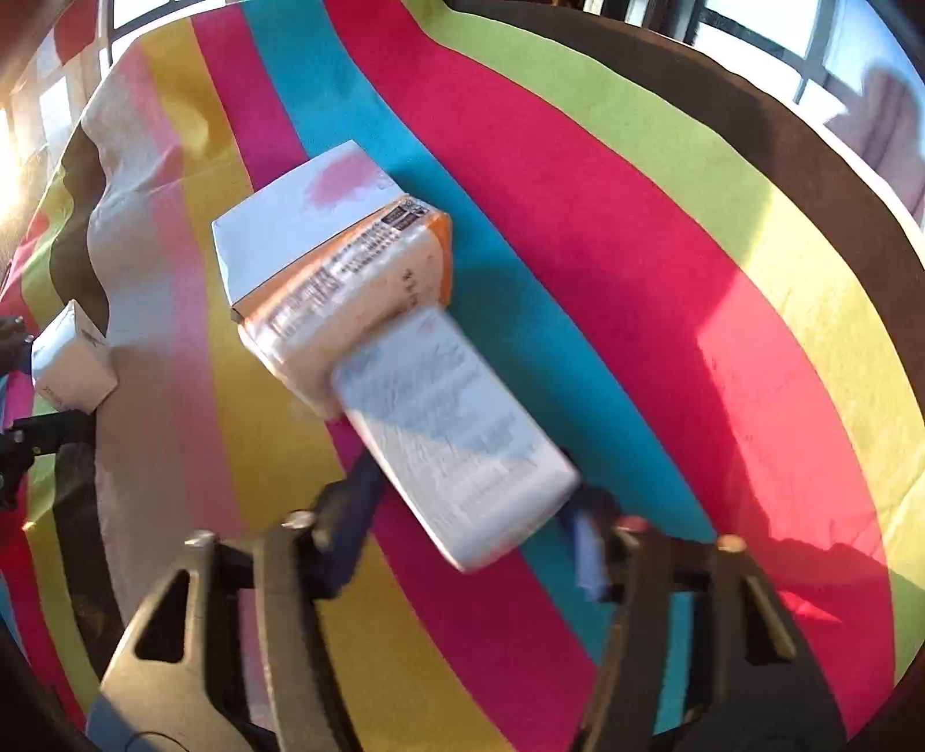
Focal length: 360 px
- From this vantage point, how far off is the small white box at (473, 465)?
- 76 mm
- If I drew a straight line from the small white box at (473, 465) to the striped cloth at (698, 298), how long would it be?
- 93 mm
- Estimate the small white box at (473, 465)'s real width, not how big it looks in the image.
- 34 mm
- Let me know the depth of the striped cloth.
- 102 mm
